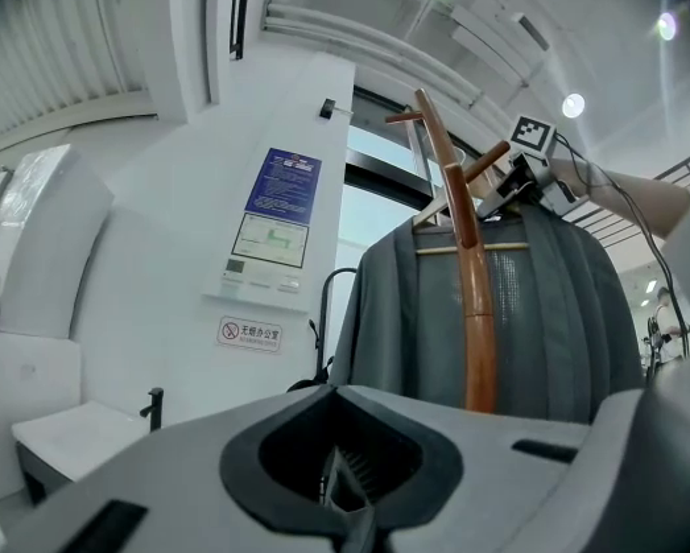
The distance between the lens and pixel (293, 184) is 93.7 cm.
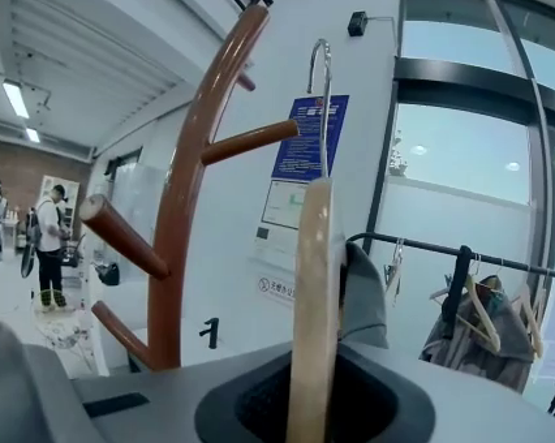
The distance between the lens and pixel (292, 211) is 86.5 cm.
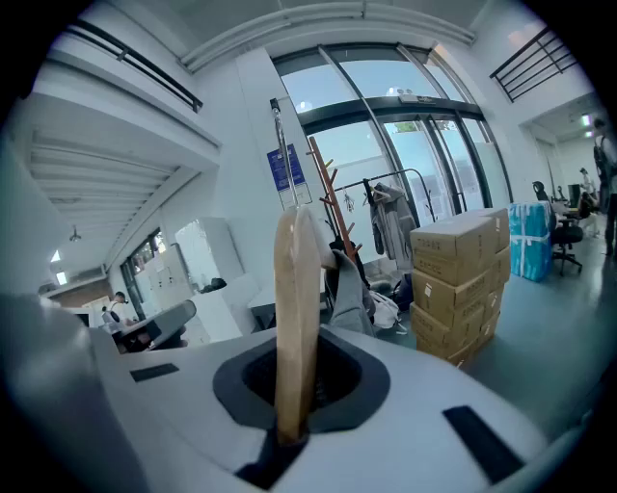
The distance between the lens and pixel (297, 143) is 131.6 cm.
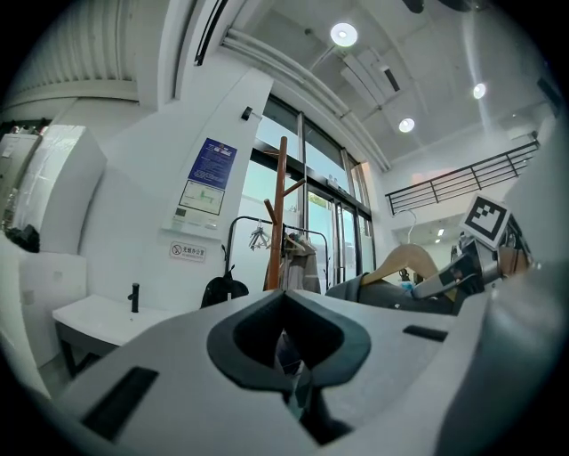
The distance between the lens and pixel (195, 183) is 87.5 cm.
